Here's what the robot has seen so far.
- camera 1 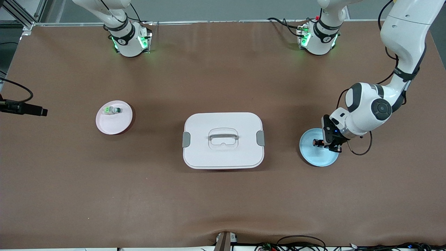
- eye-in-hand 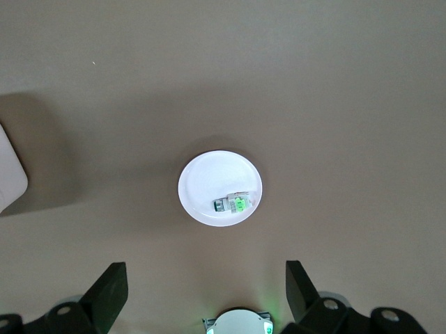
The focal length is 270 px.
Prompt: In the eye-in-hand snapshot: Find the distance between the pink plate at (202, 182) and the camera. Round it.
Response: Roughly 60 centimeters from the viewpoint.

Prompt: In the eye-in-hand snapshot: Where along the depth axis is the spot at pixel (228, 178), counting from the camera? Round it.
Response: The spot at pixel (228, 178) sits about 59 centimeters away.

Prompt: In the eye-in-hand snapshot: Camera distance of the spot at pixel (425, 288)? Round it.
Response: About 73 centimeters from the camera.

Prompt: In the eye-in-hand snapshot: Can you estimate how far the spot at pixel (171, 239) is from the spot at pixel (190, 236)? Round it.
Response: Somewhere around 5 centimeters.

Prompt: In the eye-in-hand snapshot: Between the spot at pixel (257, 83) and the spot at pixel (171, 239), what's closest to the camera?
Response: The spot at pixel (257, 83), I think.

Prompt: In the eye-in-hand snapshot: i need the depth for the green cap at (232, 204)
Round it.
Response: Somewhere near 60 centimeters.

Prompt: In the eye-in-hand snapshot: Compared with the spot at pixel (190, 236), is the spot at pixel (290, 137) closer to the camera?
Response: Yes

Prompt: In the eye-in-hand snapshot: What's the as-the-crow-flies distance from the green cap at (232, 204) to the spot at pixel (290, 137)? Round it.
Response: Just about 19 centimeters.

